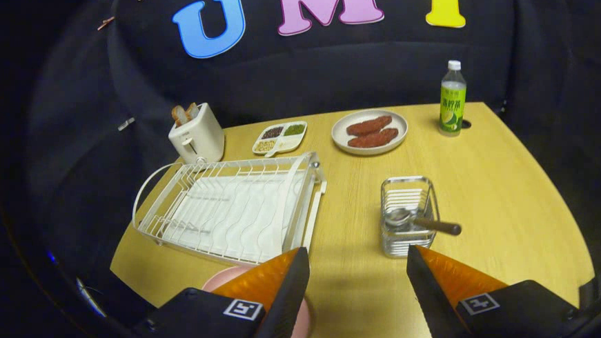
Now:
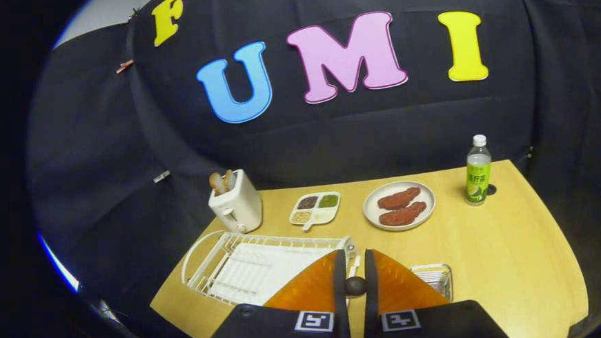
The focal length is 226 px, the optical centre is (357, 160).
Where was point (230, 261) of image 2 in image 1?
[187, 198]
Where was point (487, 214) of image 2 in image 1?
[463, 145]
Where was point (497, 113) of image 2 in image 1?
[472, 60]
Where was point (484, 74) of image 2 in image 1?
[461, 23]
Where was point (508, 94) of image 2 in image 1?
[485, 45]
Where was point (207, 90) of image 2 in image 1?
[180, 29]
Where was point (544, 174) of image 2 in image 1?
[518, 129]
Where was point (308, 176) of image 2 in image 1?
[275, 110]
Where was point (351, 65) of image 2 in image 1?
[328, 2]
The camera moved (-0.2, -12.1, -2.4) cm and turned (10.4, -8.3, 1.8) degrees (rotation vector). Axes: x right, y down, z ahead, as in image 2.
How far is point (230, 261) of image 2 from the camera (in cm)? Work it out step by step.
Same point in image 1: (187, 198)
Lens distortion: too large to triangulate
Depth ≈ 52.1 cm
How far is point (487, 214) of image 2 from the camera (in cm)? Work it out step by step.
Same point in image 1: (463, 145)
Lens distortion: too large to triangulate
Depth ≈ 49.9 cm
